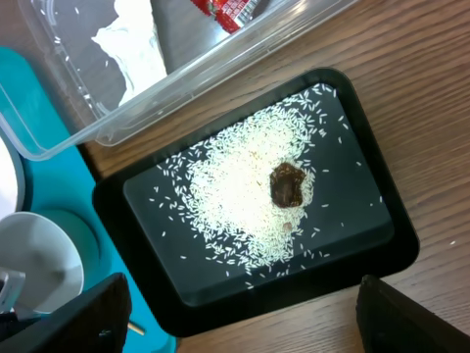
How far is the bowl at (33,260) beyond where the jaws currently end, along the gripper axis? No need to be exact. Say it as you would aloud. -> twenty-three centimetres
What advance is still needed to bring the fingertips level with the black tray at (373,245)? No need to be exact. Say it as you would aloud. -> nineteen centimetres
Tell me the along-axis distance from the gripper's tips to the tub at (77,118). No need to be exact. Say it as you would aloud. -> twenty-six centimetres
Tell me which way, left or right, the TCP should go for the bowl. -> left
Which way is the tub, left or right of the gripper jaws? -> left
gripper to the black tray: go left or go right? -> right
